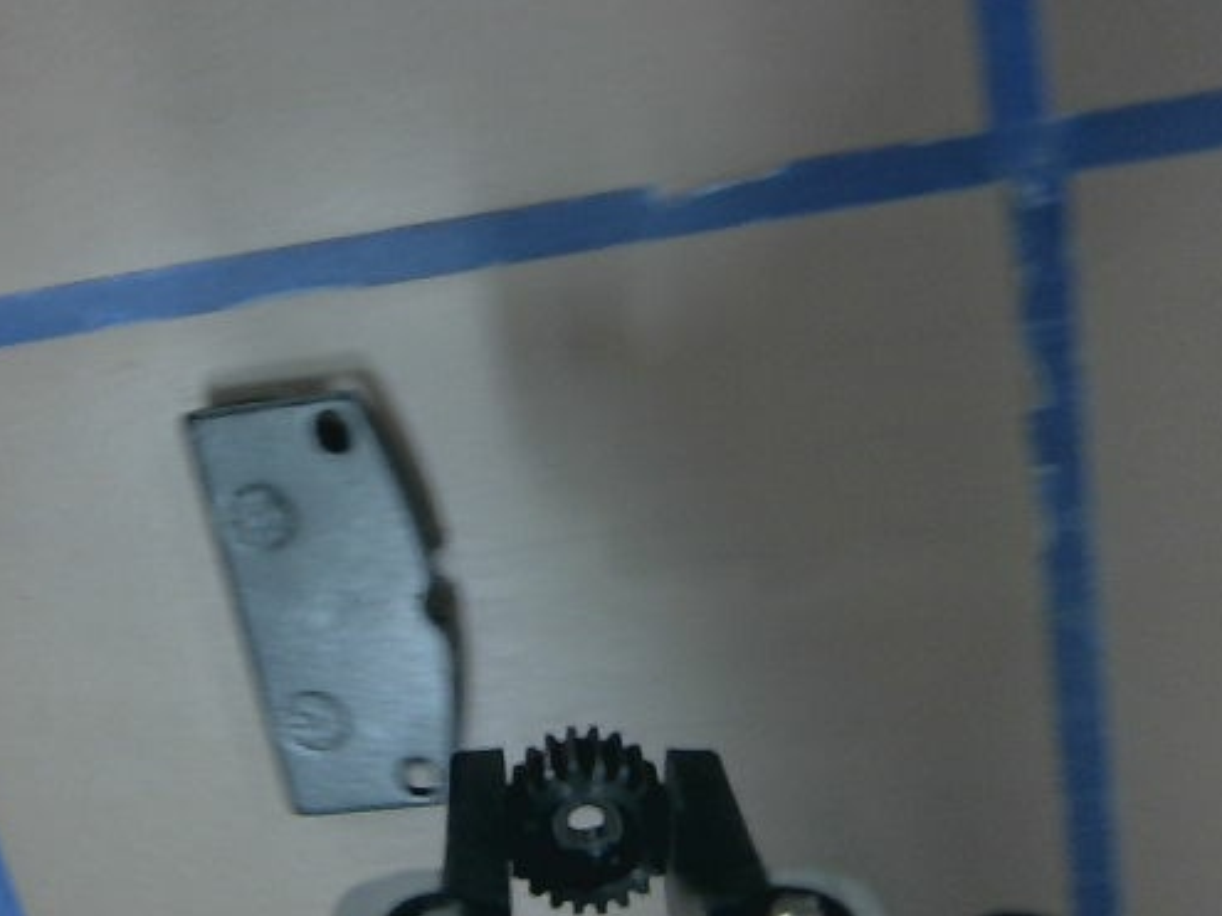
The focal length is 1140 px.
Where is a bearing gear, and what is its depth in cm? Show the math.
Position in the image: (583, 801)
Edges: (509, 820), (667, 820)
Apparent size = 667 − 509 = 158 px
True size ≈ 1.9 cm
Distance from the camera = focal length × true size ÷ apparent size = 1140 × 1.9 ÷ 158 = 13.7 cm
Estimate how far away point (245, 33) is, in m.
0.203
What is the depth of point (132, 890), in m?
0.263
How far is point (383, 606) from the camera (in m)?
0.224
